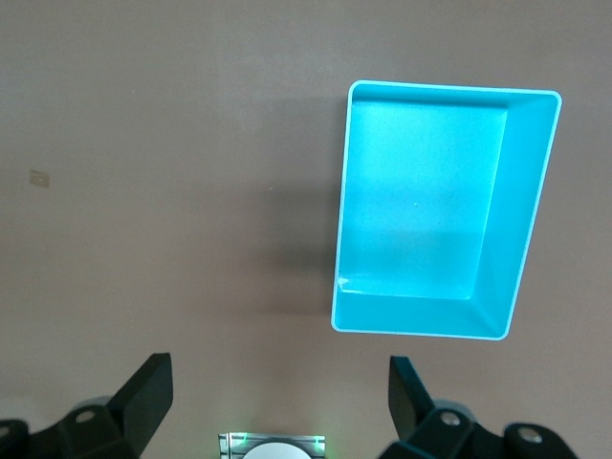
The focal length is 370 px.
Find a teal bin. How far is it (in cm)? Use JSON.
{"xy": [445, 162], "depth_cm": 53.1}
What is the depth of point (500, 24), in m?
0.482
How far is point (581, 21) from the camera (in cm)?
47.8
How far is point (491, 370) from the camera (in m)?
0.624
